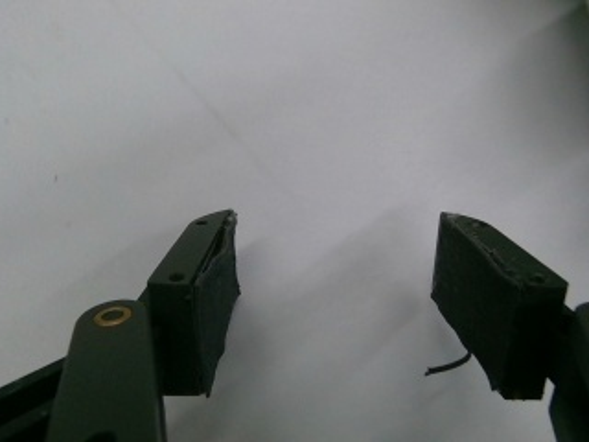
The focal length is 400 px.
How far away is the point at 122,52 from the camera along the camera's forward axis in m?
0.146

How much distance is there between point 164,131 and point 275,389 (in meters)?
0.087

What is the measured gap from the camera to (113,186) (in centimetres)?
12.3

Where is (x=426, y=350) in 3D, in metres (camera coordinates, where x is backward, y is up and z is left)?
(-0.110, -0.036, -0.037)

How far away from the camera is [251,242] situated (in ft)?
0.399

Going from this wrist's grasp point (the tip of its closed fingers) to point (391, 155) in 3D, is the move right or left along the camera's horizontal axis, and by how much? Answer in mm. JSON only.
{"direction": "right", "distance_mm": 22}

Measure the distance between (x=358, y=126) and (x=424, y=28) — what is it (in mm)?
60

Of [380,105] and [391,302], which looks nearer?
[391,302]

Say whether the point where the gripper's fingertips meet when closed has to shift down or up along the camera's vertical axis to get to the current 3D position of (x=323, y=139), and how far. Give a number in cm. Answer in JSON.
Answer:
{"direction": "up", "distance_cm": 3.6}

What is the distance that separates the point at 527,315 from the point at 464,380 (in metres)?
0.051

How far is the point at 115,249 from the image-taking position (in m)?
0.115

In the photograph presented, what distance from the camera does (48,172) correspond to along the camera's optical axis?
12.3cm

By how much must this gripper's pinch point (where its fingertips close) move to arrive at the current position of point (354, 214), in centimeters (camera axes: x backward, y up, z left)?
(-1.3, 1.0, -0.7)

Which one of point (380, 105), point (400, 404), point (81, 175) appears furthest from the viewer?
point (380, 105)

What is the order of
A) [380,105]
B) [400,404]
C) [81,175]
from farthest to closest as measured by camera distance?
[380,105] → [81,175] → [400,404]

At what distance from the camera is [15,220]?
11.6cm

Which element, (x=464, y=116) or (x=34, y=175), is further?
(x=464, y=116)

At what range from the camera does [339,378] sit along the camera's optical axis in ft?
0.345

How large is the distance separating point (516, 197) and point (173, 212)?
0.114 m

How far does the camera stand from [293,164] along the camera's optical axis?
5.14 inches

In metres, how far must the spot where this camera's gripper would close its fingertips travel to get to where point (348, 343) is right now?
0.026

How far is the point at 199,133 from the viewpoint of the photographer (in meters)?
0.133

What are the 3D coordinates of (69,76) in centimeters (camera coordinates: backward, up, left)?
(-13.9, 5.0, 7.8)

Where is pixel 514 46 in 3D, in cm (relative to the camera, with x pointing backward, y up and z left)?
(-16.4, 7.3, -9.2)

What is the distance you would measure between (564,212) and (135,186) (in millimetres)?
142

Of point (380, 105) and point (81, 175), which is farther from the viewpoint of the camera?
point (380, 105)

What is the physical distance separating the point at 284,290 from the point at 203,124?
62 millimetres
